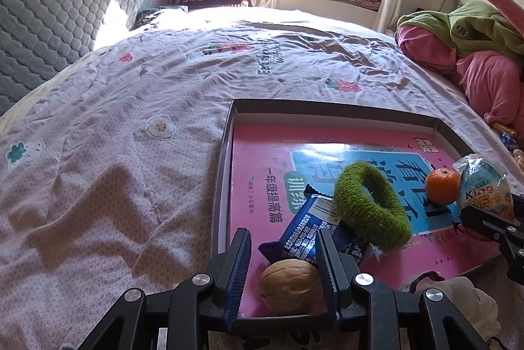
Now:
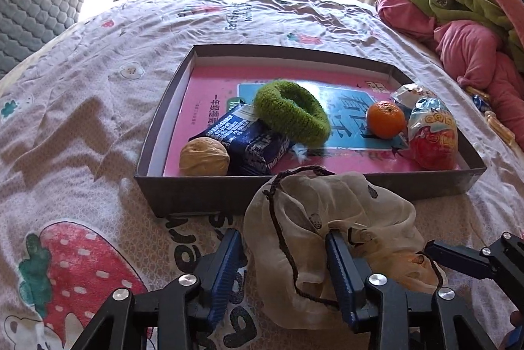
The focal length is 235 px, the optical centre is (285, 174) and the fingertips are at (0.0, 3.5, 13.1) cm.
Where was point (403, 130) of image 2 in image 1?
[457, 197]
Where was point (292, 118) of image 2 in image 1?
[380, 224]
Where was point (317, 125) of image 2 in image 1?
[400, 227]
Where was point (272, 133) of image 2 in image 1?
[360, 242]
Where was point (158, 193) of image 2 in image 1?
[241, 327]
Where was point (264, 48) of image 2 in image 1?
[312, 104]
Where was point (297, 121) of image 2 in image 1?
[385, 227]
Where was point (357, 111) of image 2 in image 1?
[416, 182]
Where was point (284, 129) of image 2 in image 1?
[372, 237]
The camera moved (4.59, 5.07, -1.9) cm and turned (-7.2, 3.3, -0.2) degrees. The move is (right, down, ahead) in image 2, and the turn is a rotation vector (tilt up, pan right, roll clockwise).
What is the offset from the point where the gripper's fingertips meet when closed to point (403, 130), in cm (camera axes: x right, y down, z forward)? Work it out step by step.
Match in image 1: (457, 197)
Lens distortion: too large to triangulate
Depth by eye ≈ 20.7 cm
Right of the camera ≈ 11.5 cm
Down from the camera ≈ -4.3 cm
Offset = (right, down, depth) − fingertips = (11.5, -4.3, 20.7) − (0.0, 3.5, 13.1) = (11.5, -7.8, 7.6) cm
Between the fingers? no
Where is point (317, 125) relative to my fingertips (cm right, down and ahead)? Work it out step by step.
Match in image 1: (400, 227)
Lens distortion: too large to triangulate
Depth by eye ≈ 15.4 cm
Right of the camera = (x − centre x) × depth / focal length = (317 − 285) × 15.4 / 235 = 2.1 cm
Down from the camera = (y − centre y) × depth / focal length = (125 − 174) × 15.4 / 235 = -3.2 cm
Offset = (right, down, depth) − fingertips = (2.1, -3.2, 15.4) − (0.0, 3.5, 13.1) = (2.1, -6.7, 2.3) cm
Between the fingers? no
